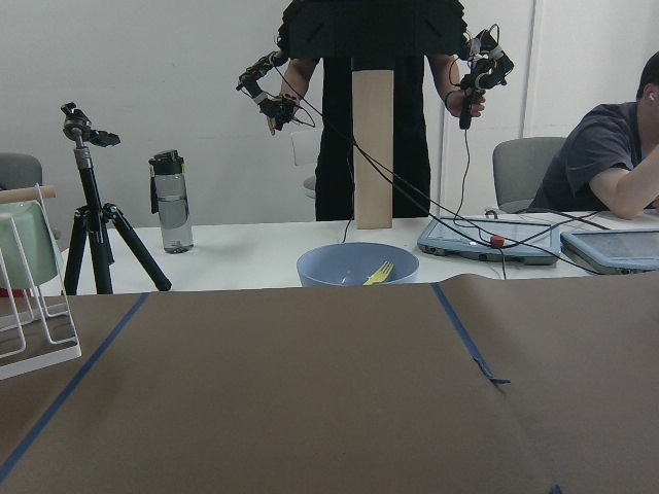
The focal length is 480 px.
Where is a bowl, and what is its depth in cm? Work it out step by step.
Location: (337, 265)
Edge pixels: (297, 265), (418, 262)
Size in pixels = √((418 - 297)² + (265 - 262)²) = 121 px
Real size ≈ 19.6 cm
Depth = focal length × real size / size in pixels = 480 × 19.6 / 121 = 77.8 cm
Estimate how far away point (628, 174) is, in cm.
124.9
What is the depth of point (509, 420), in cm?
39.9
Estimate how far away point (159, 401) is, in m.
0.436
